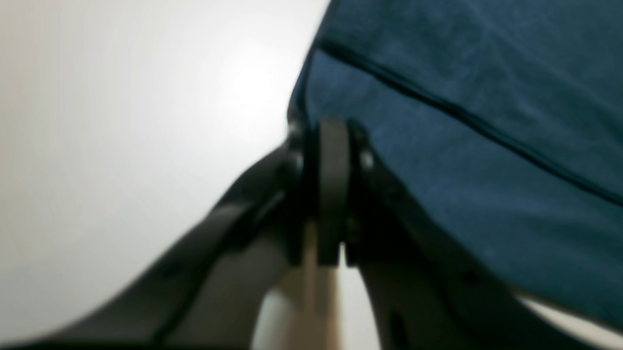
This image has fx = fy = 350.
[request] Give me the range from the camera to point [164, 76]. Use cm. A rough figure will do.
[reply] 12
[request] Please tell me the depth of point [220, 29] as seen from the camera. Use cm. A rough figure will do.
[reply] 12
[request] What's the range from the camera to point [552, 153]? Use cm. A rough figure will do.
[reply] 18
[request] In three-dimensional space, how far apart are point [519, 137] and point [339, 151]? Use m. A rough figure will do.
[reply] 0.12
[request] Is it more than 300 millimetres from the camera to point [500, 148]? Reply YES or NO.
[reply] NO.
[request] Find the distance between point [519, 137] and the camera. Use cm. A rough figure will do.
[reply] 17
